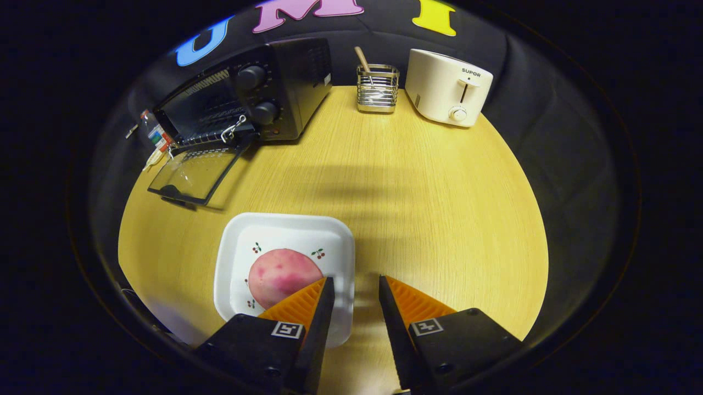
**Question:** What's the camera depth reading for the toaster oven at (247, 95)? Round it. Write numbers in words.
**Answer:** Sixteen centimetres

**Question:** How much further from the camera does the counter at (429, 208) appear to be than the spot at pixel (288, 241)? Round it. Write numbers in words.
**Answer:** Three centimetres

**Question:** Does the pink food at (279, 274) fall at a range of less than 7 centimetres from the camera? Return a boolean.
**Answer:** False

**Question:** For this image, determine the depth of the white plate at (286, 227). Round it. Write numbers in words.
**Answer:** Nineteen centimetres

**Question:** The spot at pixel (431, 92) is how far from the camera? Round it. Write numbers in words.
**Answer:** Twenty-four centimetres

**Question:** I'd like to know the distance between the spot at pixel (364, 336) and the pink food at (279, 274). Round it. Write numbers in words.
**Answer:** Twelve centimetres

